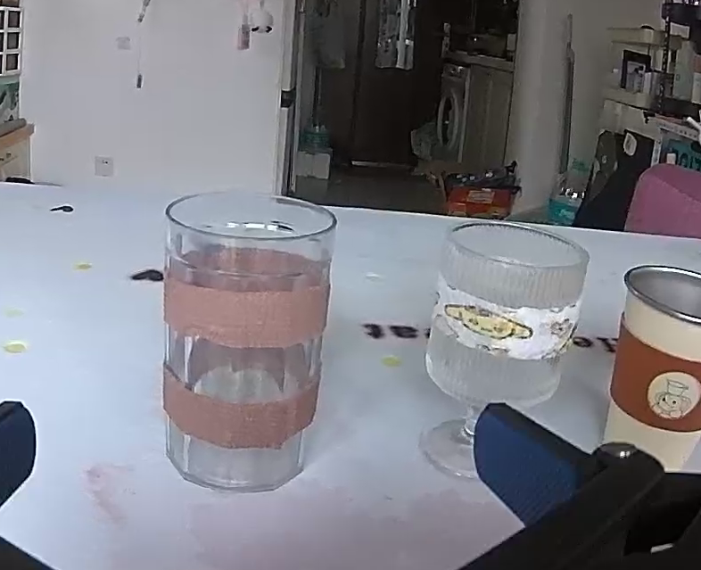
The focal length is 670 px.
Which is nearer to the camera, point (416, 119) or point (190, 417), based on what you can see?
point (190, 417)

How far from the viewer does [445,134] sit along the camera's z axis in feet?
13.19

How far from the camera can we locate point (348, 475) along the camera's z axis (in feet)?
1.03

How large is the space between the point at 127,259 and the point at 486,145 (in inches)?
116.87

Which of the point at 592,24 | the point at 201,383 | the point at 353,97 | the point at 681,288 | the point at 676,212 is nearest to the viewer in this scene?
the point at 201,383

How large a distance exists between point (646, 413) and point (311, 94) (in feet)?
13.31

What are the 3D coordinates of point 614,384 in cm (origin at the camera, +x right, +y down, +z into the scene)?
(14.2, 5.3, 33.5)

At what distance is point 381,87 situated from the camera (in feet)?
14.21

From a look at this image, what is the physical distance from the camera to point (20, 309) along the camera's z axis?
0.43 metres

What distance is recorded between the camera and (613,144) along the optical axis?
1998 mm

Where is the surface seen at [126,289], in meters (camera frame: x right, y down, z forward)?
(-0.171, 0.004, 0.490)

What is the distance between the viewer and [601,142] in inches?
82.19

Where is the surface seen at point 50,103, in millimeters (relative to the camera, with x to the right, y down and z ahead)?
(-1183, -725, 2390)

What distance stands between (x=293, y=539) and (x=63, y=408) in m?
0.15

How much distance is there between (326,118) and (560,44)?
225.0 centimetres

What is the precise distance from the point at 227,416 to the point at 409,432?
0.388ft

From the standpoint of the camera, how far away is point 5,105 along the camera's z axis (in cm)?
228.2

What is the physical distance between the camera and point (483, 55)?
3.35m

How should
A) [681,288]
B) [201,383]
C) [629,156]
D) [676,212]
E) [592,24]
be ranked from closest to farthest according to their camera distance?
1. [201,383]
2. [681,288]
3. [676,212]
4. [629,156]
5. [592,24]

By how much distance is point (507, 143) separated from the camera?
2.86 meters

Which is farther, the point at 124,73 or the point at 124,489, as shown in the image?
the point at 124,73

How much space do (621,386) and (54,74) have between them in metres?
2.56
